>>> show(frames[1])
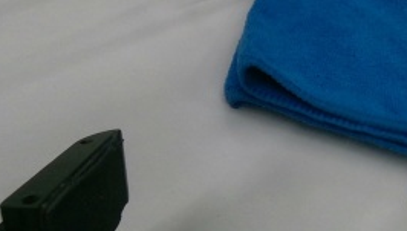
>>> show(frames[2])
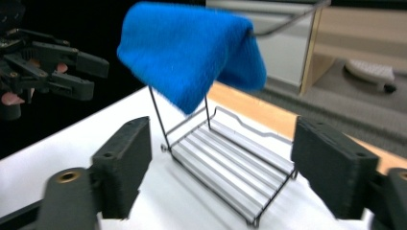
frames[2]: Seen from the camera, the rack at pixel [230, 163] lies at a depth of 38.4 cm.
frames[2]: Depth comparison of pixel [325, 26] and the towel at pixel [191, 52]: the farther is pixel [325, 26].
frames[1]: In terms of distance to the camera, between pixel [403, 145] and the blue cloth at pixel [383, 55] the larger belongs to the blue cloth at pixel [383, 55].
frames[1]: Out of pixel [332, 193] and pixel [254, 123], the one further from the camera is pixel [254, 123].
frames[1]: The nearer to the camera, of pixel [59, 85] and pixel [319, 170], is pixel [319, 170].
